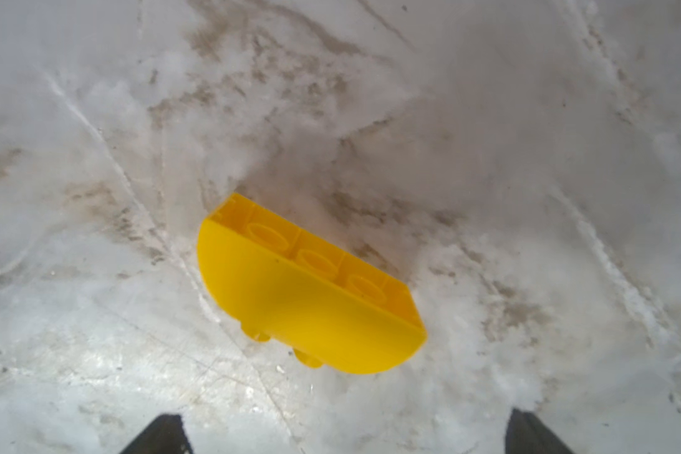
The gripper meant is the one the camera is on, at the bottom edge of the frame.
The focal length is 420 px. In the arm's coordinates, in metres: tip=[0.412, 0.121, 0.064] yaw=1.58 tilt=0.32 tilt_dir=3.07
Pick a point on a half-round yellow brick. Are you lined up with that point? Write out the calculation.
Half-round yellow brick: at (309, 291)
Where the gripper would land: (345, 334)
Gap right in the picture ≈ -0.010 m
Gap up in the picture ≈ 0.026 m
Picture right, in the arm's axes = (cos(yaw), sin(yaw)) = (cos(1.58), sin(1.58)) = (-0.009, 1.000)
Picture up, in the arm's axes = (-sin(yaw), cos(yaw)) = (-1.000, -0.009)
Move = gap right · picture right + gap up · picture up = -0.010 · (-0.009, 1.000) + 0.026 · (-1.000, -0.009) = (-0.026, -0.010) m
New position = tip + move = (0.412, 0.121) + (-0.026, -0.010) = (0.386, 0.111) m
Distance to move = √((-0.026)² + (-0.010)²) = 0.028 m
Lined up (within 0.02 m)? 0.028 ≥ 0.02, so no
